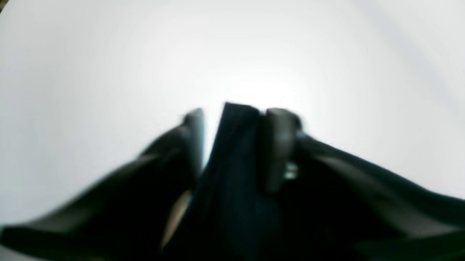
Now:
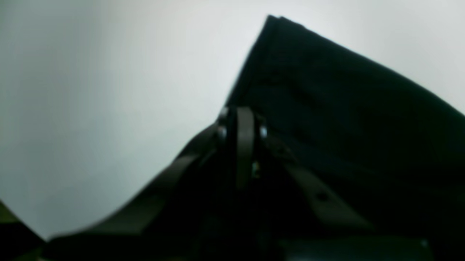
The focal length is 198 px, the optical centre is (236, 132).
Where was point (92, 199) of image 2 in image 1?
out of view
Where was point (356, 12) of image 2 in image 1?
out of view
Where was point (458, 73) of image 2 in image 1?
out of view
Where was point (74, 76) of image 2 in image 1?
out of view
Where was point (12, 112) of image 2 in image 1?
out of view
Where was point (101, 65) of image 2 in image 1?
out of view
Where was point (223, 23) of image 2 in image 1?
out of view
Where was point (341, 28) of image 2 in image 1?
out of view
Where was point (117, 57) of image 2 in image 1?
out of view
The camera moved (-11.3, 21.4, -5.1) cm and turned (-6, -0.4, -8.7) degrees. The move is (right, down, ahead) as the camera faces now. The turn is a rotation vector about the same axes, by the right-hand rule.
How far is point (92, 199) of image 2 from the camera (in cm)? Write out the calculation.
In image 1: out of view, so can't triangulate
Depth by eye ≈ 13.8 cm
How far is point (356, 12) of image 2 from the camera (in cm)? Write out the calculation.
In image 1: out of view, so can't triangulate
Depth by eye ≈ 15.4 cm
